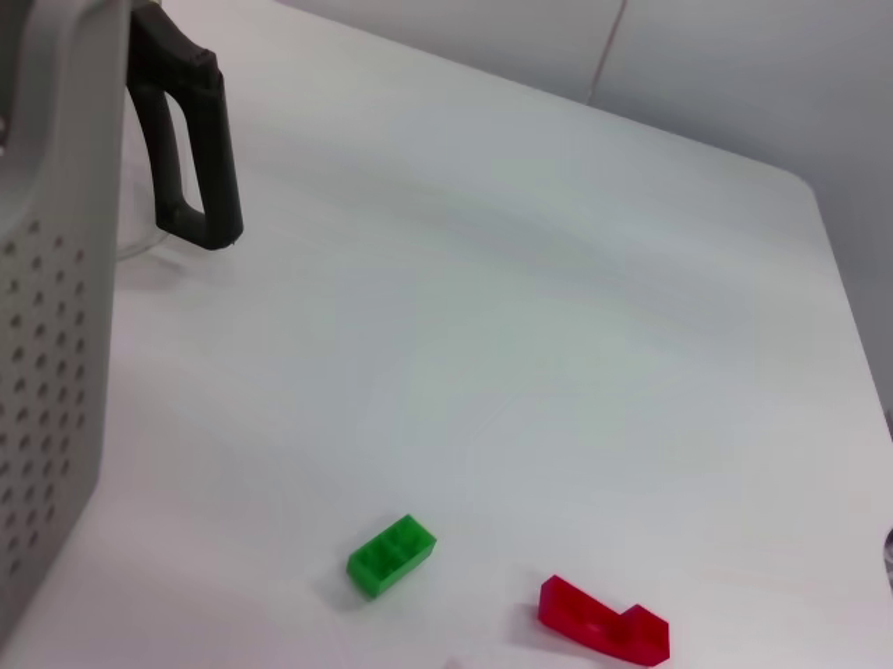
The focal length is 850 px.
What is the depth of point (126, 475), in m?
0.324
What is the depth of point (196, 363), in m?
0.379
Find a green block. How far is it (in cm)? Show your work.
Location: (392, 554)
Endpoints: (355, 583), (424, 528)
Span in pixels = √((424 − 355)² + (583 − 528)²) = 88 px
Real span ≈ 3.3 cm
Depth = focal length × real span ÷ span in pixels = 850 × 3.3 ÷ 88 = 31.9 cm
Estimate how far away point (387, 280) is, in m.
0.461
